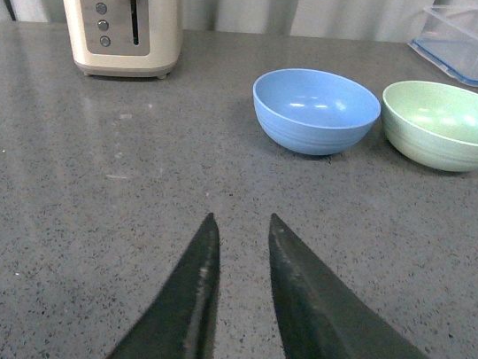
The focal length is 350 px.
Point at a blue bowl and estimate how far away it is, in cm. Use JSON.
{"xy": [316, 113], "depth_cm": 42.0}
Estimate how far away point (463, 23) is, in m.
0.692
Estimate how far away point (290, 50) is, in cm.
66.4
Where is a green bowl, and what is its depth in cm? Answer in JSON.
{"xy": [434, 121], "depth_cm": 41.5}
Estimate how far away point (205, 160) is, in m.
0.366
